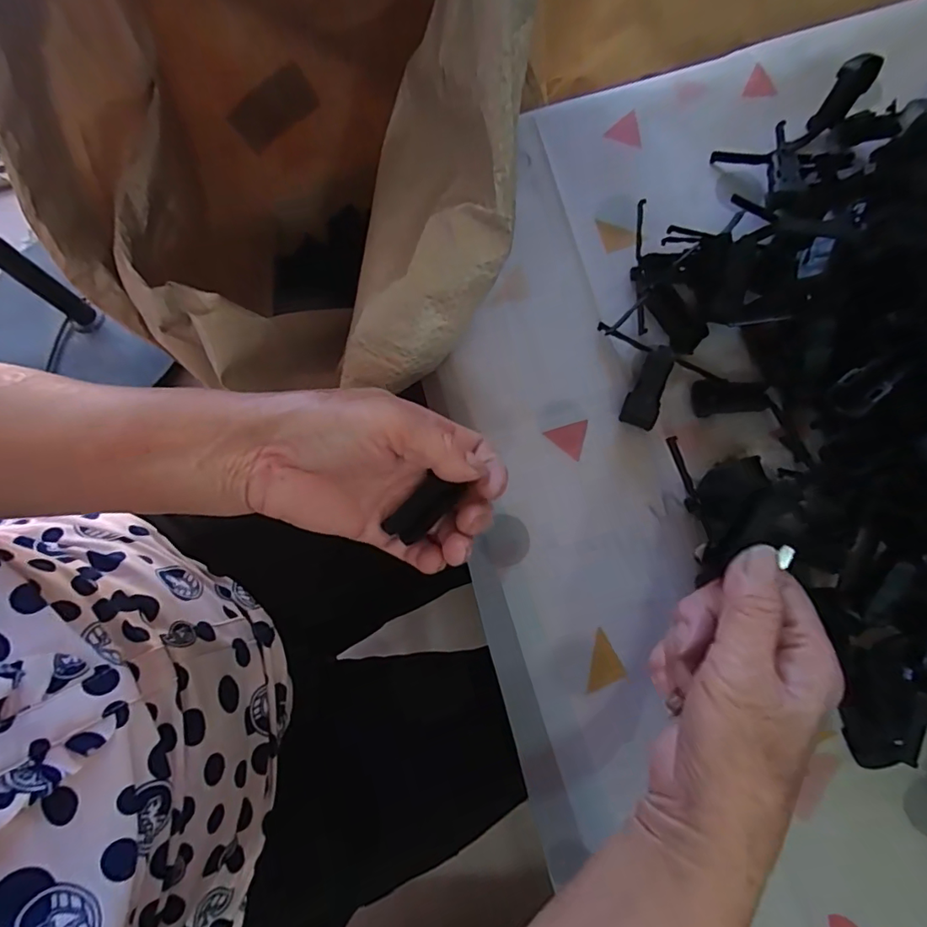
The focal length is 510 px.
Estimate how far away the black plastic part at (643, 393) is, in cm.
31.3
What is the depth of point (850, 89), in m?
0.320
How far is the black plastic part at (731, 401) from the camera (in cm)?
31.8
